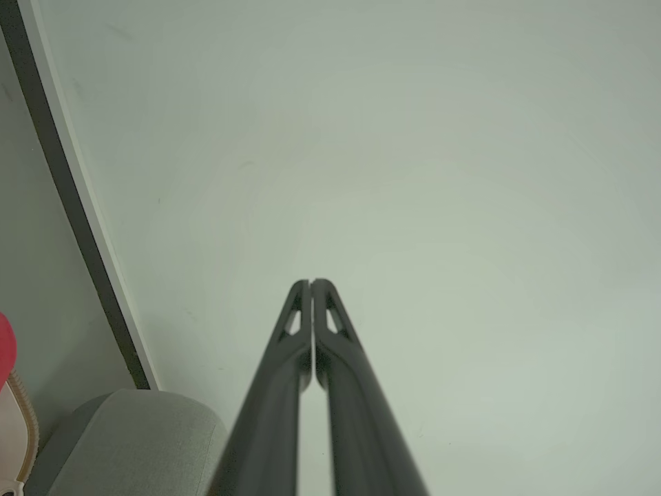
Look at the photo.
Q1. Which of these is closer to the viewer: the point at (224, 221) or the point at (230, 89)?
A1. the point at (230, 89)

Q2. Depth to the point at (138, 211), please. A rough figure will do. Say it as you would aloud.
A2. sixty-five centimetres

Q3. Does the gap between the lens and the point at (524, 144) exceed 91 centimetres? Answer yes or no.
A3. no

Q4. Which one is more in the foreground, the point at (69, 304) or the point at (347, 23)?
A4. the point at (347, 23)

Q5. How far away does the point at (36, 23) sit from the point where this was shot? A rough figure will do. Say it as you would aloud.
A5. forty-eight centimetres

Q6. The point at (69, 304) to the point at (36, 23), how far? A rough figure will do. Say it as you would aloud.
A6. fifty-one centimetres

